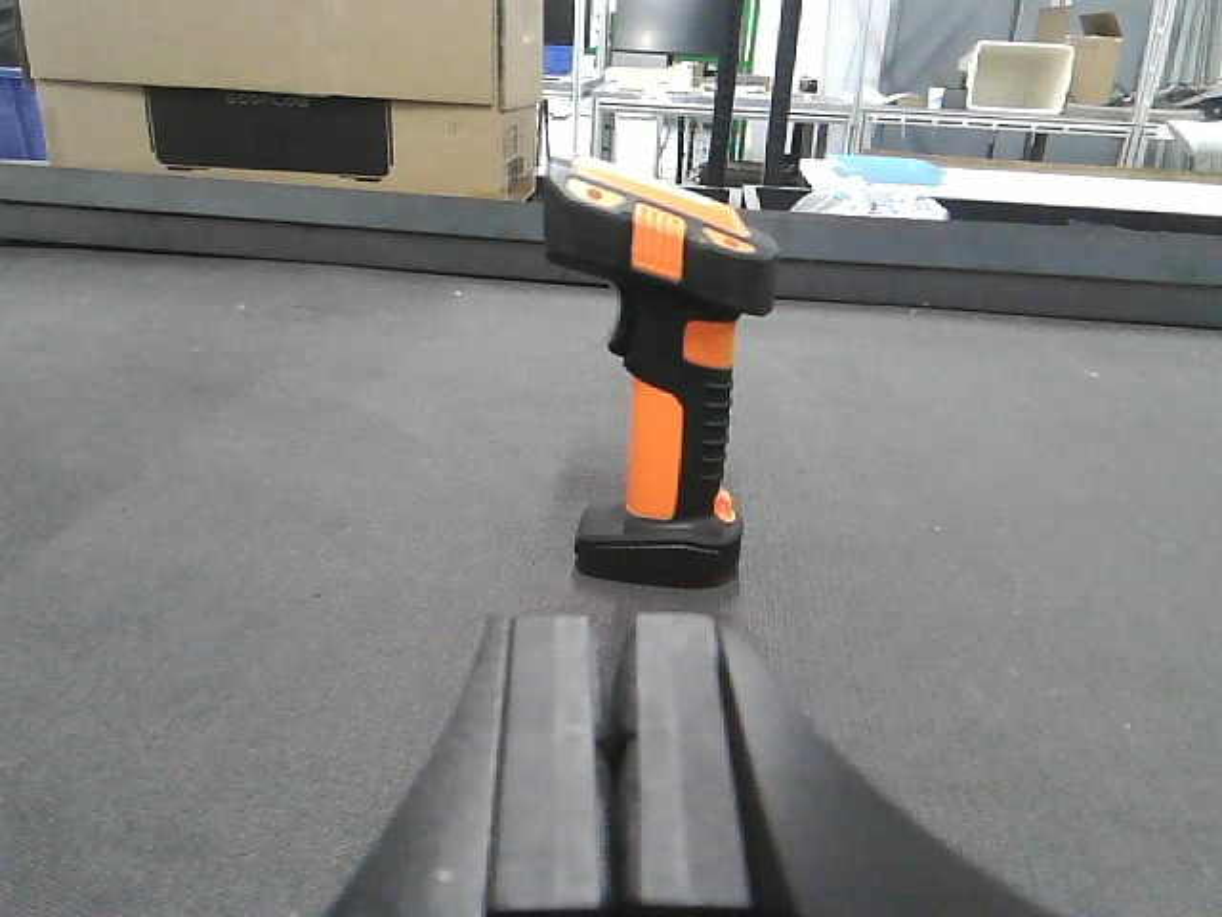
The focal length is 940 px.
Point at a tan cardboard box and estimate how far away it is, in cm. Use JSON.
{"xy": [464, 52], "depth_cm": 89.9}
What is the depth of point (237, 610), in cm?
40.8
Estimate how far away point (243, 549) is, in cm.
45.5
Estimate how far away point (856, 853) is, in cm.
7.2
